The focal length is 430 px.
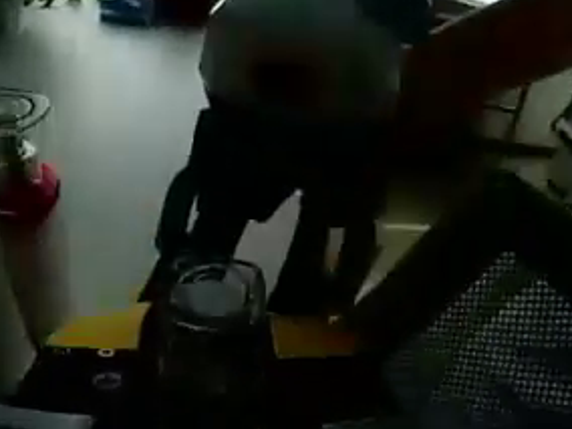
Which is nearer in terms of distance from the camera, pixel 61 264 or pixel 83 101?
pixel 61 264

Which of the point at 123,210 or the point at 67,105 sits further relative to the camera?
the point at 67,105

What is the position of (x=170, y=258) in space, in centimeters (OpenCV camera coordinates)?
(-4.5, 1.8, 16.5)

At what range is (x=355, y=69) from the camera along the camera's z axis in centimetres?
13.4

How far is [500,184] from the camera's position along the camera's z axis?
0.718 feet

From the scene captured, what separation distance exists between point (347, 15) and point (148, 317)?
0.11 metres

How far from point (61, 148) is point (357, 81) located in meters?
0.39

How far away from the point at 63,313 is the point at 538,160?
3.15 metres

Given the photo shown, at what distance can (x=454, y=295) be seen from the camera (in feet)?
0.79

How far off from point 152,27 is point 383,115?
0.92m

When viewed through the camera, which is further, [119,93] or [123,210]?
[119,93]

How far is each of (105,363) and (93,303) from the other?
207 mm

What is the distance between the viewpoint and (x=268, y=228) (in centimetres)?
38.4

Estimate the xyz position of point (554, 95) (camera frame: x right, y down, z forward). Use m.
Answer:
(2.057, -0.729, 2.649)

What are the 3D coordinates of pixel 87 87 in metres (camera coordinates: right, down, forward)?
(-0.289, -0.181, 0.555)

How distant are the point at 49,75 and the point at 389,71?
2.009 ft

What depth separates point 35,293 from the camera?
0.17m

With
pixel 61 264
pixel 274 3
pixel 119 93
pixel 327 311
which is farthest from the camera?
pixel 119 93

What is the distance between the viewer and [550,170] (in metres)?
2.51

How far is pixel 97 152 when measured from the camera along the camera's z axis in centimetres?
42.6

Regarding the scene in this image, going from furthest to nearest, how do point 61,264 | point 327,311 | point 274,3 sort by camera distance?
point 61,264, point 327,311, point 274,3

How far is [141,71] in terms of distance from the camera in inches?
25.52

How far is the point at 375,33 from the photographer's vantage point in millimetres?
133
